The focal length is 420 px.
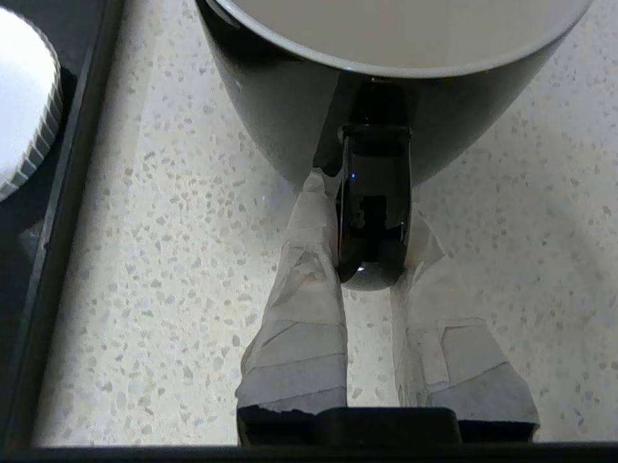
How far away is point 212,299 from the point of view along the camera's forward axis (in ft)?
0.457

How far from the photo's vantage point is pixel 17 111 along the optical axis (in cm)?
15.7

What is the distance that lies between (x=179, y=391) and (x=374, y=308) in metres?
0.067

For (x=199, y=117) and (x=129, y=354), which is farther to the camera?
(x=199, y=117)

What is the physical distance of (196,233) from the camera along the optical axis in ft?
0.483

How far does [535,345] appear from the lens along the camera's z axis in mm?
134

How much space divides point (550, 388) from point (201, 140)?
0.149 m

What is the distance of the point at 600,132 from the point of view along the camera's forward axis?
0.531 feet

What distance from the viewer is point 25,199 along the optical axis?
0.148 m

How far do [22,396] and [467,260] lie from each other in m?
0.146

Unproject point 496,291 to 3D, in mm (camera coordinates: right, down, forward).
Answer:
(64, 21, 140)

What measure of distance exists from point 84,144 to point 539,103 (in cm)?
17.9

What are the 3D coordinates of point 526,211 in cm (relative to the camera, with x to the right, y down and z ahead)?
(8.0, -0.7, 15.0)

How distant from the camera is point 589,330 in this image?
135 millimetres

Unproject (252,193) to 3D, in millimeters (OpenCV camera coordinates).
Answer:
(-20, -14, 153)

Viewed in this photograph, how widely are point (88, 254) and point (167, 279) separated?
1.15 inches

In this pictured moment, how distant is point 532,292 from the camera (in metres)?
0.140

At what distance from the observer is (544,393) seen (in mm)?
129

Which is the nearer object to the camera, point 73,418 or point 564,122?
point 73,418
